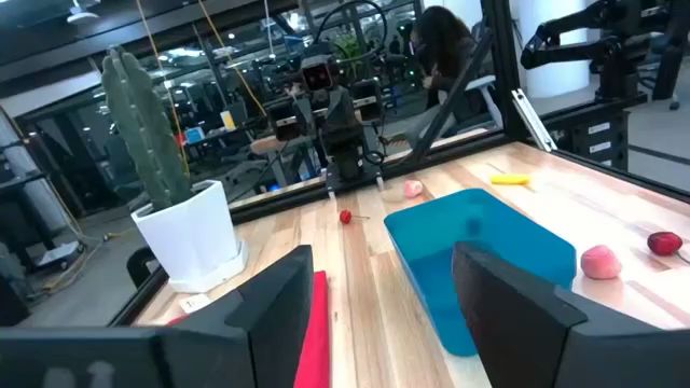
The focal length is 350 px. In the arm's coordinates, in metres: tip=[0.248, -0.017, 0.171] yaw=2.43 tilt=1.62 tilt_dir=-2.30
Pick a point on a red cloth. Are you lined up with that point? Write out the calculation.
Red cloth: at (317, 356)
Going straight down, the gripper lands: below the image
Offset right in the image ~ -0.093 m
Offset up in the image ~ 0.178 m
Image right, in the arm's axes = (cos(yaw), sin(yaw)) = (cos(2.43), sin(2.43)) = (-0.757, 0.653)
Image up, in the arm's axes = (-sin(yaw), cos(yaw)) = (-0.653, -0.757)
Move = offset right * image right + offset up * image up = -0.093 * (-0.757, 0.653) + 0.178 * (-0.653, -0.757) = (-0.046, -0.195) m
Target = tip + move = (0.248, -0.017) + (-0.046, -0.195) = (0.202, -0.212) m
Distance to move = sqrt((-0.046)**2 + (-0.195)**2) = 0.200 m
Lined up (within 0.02 m)? 0.200 >= 0.02, so no
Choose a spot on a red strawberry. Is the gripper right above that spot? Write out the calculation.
Red strawberry: at (664, 243)
Going straight down, the gripper lands: below the image
Offset right in the image ~ 0.260 m
Offset up in the image ~ 0.207 m
Image right, in the arm's axes = (cos(yaw), sin(yaw)) = (cos(2.43), sin(2.43)) = (-0.757, 0.653)
Image up, in the arm's axes = (-sin(yaw), cos(yaw)) = (-0.653, -0.757)
Move = offset right * image right + offset up * image up = 0.260 * (-0.757, 0.653) + 0.207 * (-0.653, -0.757) = (-0.332, 0.013) m
Target = tip + move = (0.248, -0.017) + (-0.332, 0.013) = (-0.084, -0.004) m
Distance to move = sqrt((-0.332)**2 + 0.013**2) = 0.332 m
Lined up (within 0.02 m)? 0.332 >= 0.02, so no
